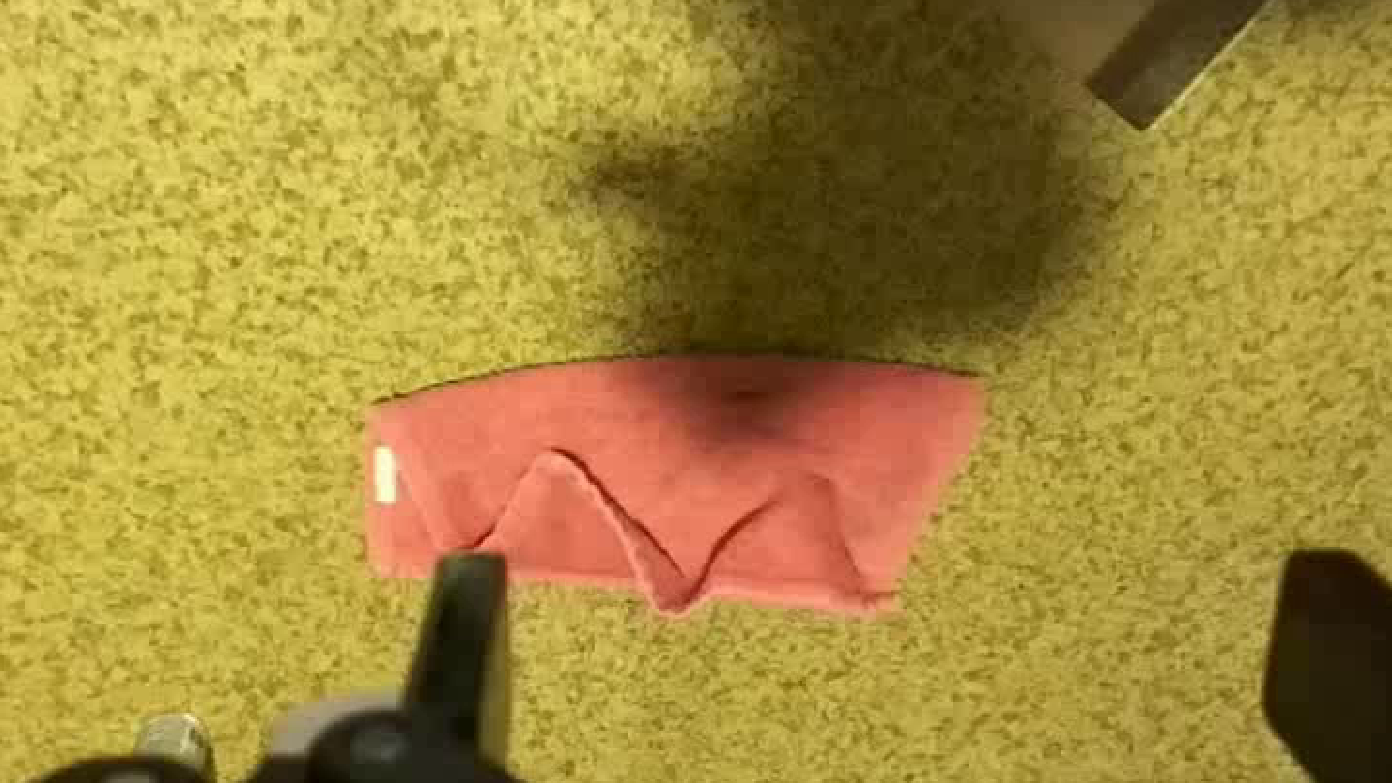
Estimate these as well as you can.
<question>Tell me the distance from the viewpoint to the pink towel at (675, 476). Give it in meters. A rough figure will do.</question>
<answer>approximately 0.65 m</answer>
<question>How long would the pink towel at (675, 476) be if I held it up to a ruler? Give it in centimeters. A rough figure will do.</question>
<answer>approximately 26 cm</answer>
